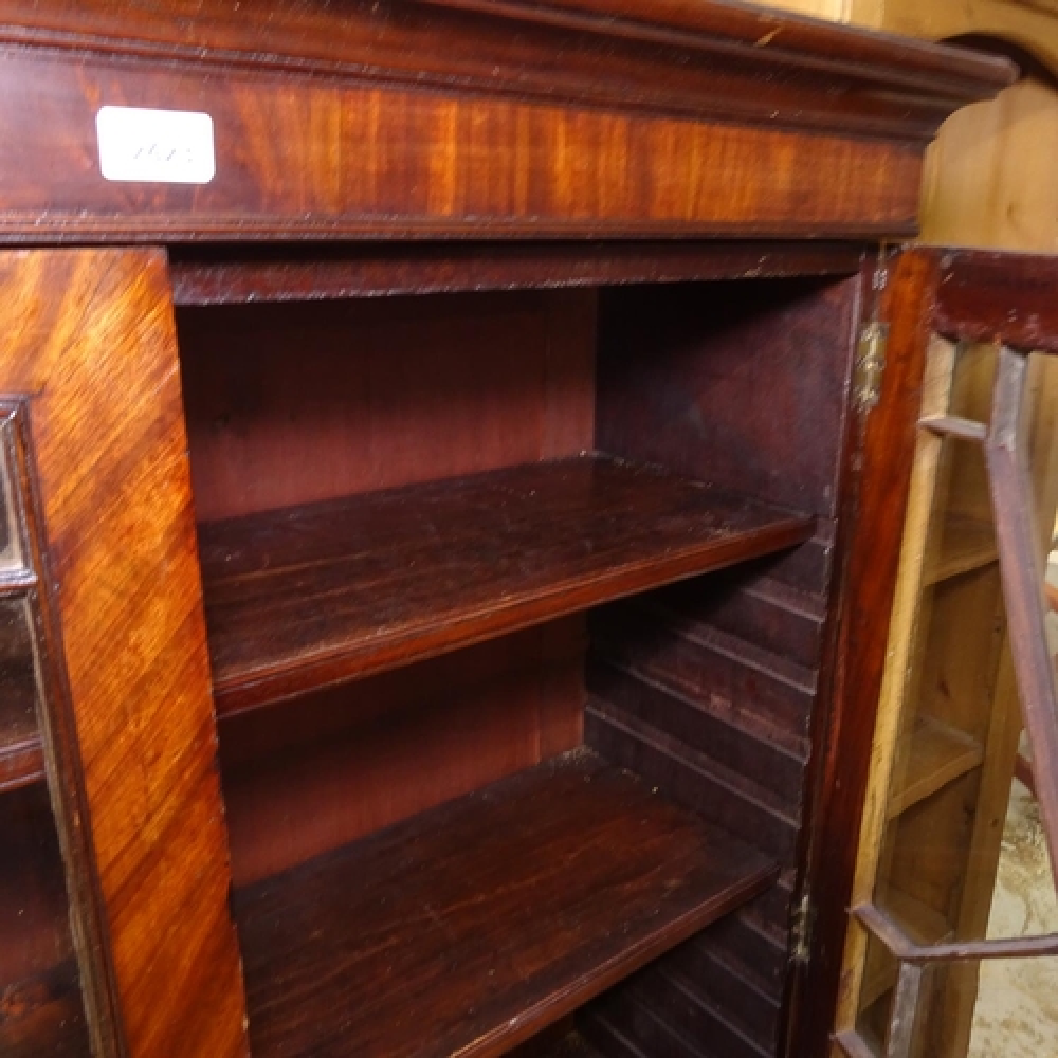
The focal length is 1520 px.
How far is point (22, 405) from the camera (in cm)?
78.8
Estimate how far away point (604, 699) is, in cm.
145.6
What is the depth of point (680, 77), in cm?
95.3
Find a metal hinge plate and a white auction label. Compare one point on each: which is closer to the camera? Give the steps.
Metal hinge plate: pixel (870, 365), depth ≈ 114.3 cm
White auction label: pixel (155, 144), depth ≈ 79.6 cm
Depths: 79.6 < 114.3
Closer to the camera: white auction label
